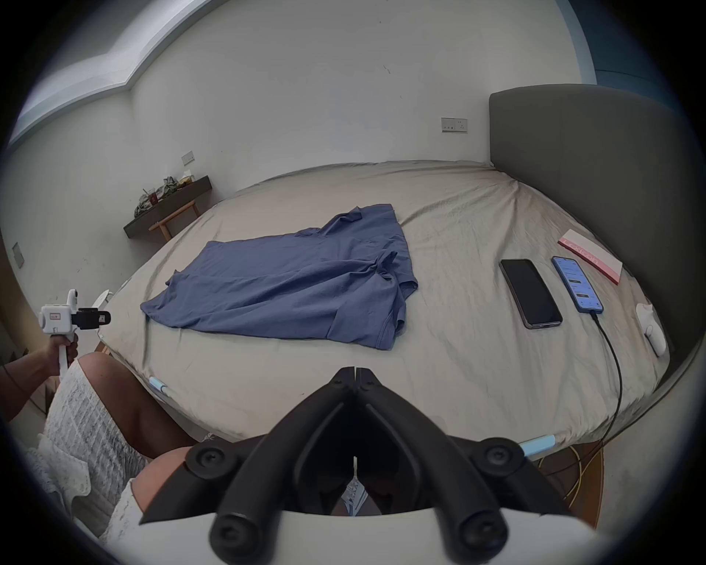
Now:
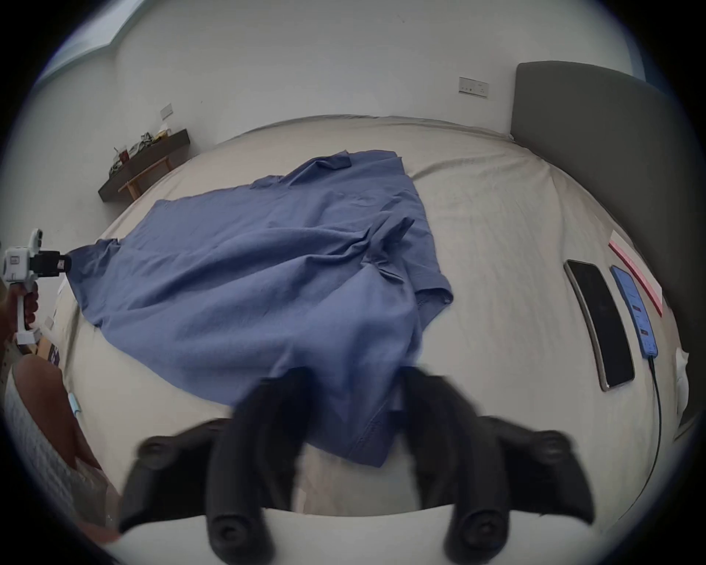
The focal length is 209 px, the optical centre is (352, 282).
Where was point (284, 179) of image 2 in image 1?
[320, 230]
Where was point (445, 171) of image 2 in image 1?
[424, 216]
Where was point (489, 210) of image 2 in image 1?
[449, 239]
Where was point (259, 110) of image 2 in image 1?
[274, 160]
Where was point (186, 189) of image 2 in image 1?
[234, 233]
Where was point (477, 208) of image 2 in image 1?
[441, 239]
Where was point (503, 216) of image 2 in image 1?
[458, 241]
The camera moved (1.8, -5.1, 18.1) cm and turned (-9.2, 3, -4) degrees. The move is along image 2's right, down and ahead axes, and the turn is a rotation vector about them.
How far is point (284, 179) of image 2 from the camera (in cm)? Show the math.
Same point in image 1: (320, 230)
Lens distortion: too large to triangulate
Depth by eye ≈ 29.9 cm
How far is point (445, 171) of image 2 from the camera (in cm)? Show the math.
Same point in image 1: (424, 216)
Lens distortion: too large to triangulate
Depth by eye ≈ 30.5 cm
